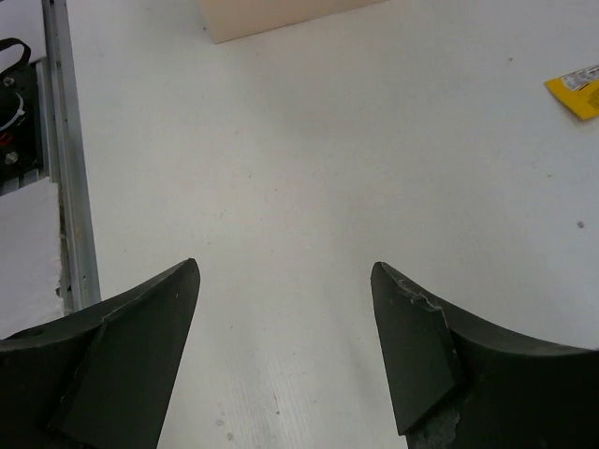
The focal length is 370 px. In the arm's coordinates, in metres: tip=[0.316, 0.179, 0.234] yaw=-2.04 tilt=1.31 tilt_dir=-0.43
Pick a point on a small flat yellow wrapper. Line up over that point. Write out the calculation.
Small flat yellow wrapper: at (577, 94)
Going straight down, the gripper lands at: (325, 339)
Error right in the picture: about 0.268 m
Error up in the picture: about 0.238 m
Picture right, in the arm's axes = (cos(yaw), sin(yaw)) = (cos(-2.04), sin(-2.04)) = (-0.452, -0.892)
Picture up, in the arm's axes = (-sin(yaw), cos(yaw)) = (0.892, -0.452)
Move = error right * picture right + error up * picture up = 0.268 * (-0.452, -0.892) + 0.238 * (0.892, -0.452) = (0.091, -0.347) m
Goal = tip + move = (0.316, 0.179) + (0.091, -0.347) = (0.407, -0.168) m
Distance to move = sqrt(0.091^2 + (-0.347)^2) = 0.359 m
Lined up already (within 0.02 m)? 0.359 >= 0.02, so no
